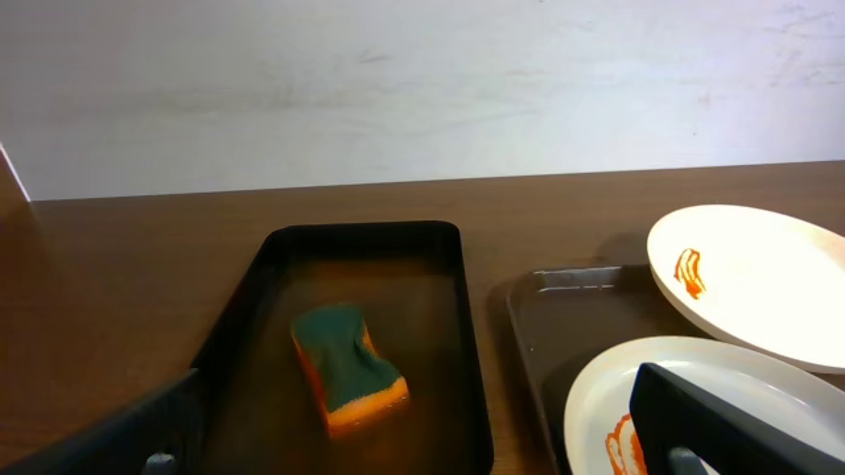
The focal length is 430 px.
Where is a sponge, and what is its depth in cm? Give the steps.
Pixel: (359, 387)
Edge pixels: (309, 379), (375, 352)
Size in the image = √((375 − 309)² + (379 − 352)²) = 71 px
Physical size ≈ 4.7 cm
Depth = focal length × physical size / size in the image = 430 × 4.7 / 71 = 28.5 cm
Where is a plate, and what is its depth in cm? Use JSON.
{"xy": [767, 257], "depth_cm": 39.2}
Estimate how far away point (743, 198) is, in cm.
54.4
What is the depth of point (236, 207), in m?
0.579
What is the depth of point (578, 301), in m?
0.379
